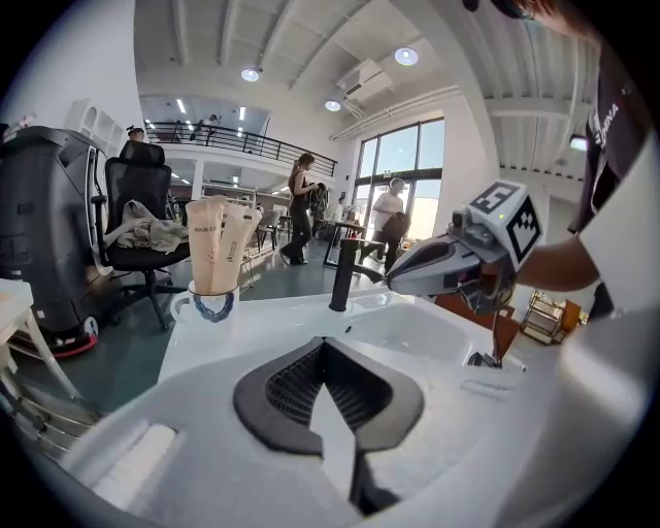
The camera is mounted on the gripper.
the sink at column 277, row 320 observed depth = 30cm
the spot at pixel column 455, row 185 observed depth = 275cm
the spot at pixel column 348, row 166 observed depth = 572cm
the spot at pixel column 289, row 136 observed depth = 501cm
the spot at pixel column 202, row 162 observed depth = 384cm
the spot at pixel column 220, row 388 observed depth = 14cm
